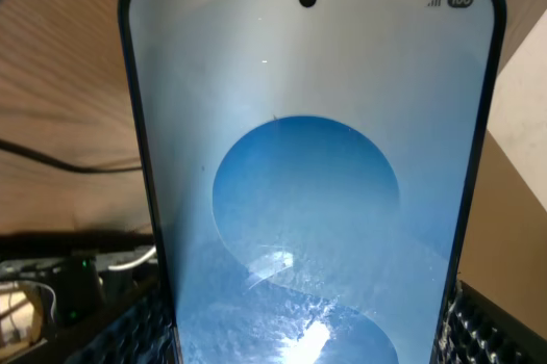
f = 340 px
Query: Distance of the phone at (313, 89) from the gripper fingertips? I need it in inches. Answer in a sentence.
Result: The gap between the jaw tips and the phone at (313, 89) is about 2.3 inches.
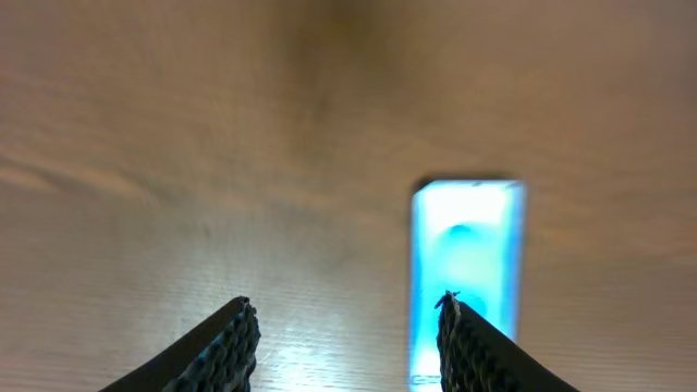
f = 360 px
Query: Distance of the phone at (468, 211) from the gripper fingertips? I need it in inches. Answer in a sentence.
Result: The gap between the jaw tips and the phone at (468, 211) is about 6.4 inches.
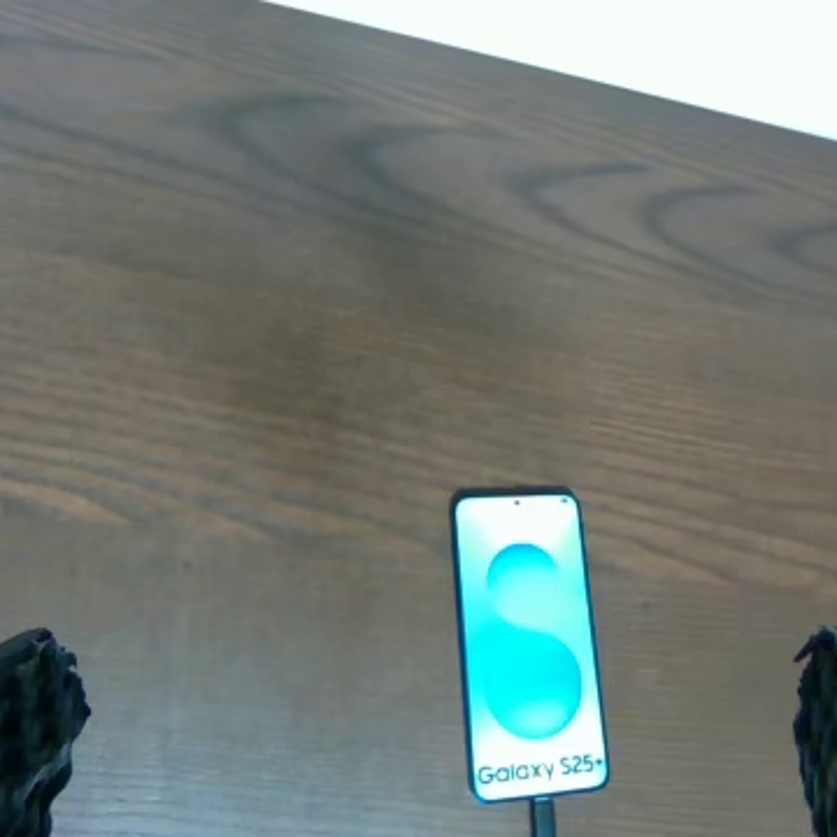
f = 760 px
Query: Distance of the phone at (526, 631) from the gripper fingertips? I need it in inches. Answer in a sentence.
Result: The gap between the jaw tips and the phone at (526, 631) is about 13.1 inches.
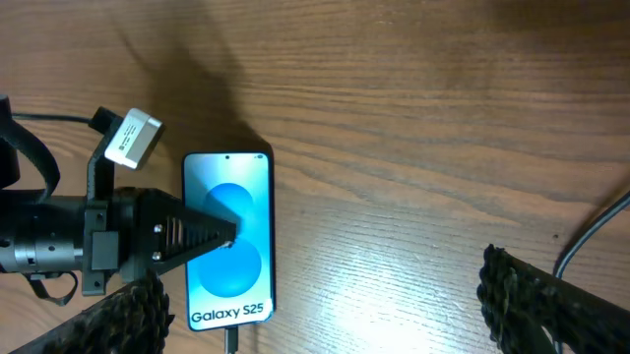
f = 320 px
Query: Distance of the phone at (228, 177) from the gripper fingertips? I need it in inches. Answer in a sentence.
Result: The gap between the jaw tips and the phone at (228, 177) is about 7.9 inches.
